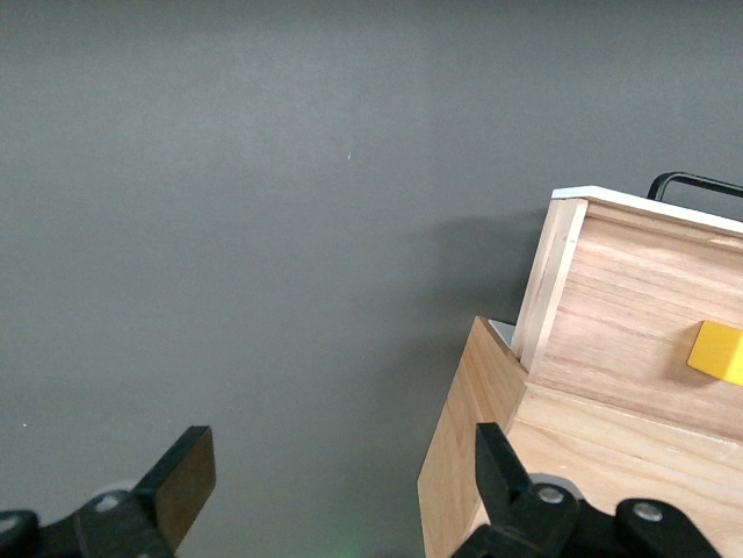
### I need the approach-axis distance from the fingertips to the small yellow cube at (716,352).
Roughly 10.2 in

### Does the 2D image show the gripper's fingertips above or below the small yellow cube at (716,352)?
Below

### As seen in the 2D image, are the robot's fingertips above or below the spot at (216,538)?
Above

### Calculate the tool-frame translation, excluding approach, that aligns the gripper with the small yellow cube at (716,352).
Right 13.2 in; down 1.0 in

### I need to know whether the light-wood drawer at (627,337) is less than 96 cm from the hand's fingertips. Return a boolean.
True

